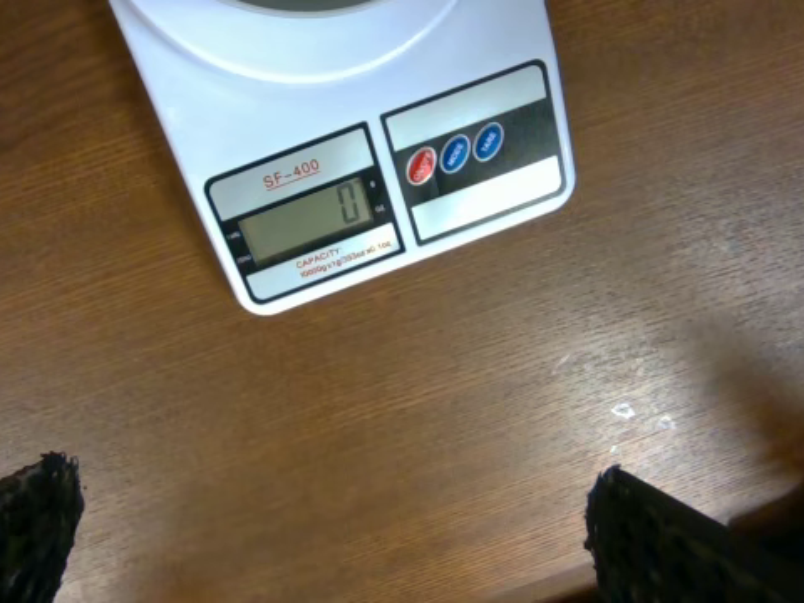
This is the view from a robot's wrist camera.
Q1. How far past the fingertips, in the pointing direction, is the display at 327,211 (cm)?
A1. About 14.4 centimeters along the axis.

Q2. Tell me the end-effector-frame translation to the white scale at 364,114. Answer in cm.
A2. It's 0.8 centimeters right, 4.5 centimeters up and 14.9 centimeters forward.

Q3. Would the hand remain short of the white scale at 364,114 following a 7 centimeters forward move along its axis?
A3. yep

